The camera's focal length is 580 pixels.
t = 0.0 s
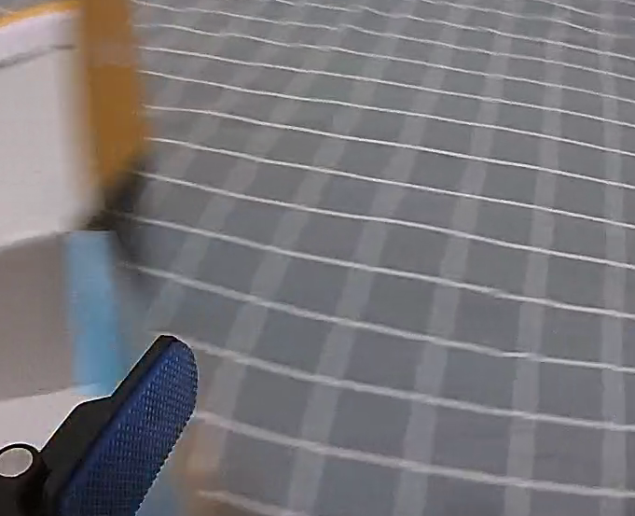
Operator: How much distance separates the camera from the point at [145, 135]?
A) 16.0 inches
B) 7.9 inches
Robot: A) 16.0 inches
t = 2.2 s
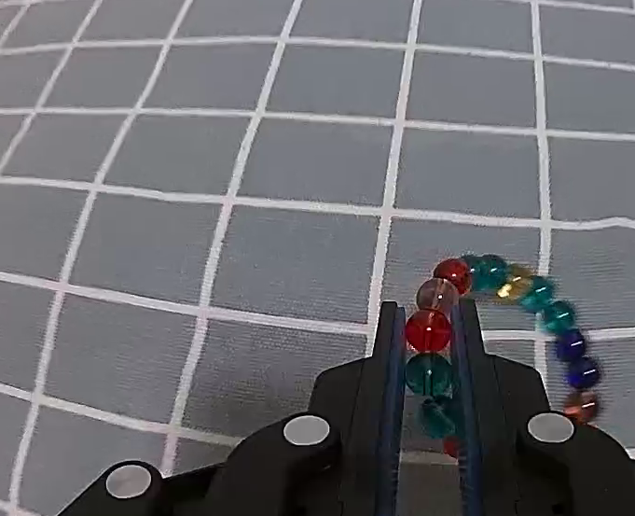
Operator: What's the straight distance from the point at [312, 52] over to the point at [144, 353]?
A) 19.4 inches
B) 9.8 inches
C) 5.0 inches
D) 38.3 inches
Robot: C) 5.0 inches
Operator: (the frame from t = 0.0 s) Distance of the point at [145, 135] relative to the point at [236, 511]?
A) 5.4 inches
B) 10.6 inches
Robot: B) 10.6 inches
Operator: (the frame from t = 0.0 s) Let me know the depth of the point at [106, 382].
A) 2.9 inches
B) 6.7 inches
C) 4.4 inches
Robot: B) 6.7 inches
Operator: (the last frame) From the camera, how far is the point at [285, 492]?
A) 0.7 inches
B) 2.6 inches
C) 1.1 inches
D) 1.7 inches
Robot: B) 2.6 inches
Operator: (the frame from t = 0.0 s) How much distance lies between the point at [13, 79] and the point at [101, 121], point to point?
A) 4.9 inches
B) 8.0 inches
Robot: B) 8.0 inches
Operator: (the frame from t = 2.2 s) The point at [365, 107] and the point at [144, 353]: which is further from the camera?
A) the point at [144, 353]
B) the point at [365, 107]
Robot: B) the point at [365, 107]
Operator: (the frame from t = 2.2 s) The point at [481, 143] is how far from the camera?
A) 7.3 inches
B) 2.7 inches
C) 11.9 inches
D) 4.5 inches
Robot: A) 7.3 inches
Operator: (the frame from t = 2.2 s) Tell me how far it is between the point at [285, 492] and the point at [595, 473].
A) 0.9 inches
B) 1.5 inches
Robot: B) 1.5 inches
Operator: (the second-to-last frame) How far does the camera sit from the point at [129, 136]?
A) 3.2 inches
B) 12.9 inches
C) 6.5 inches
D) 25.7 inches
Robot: B) 12.9 inches
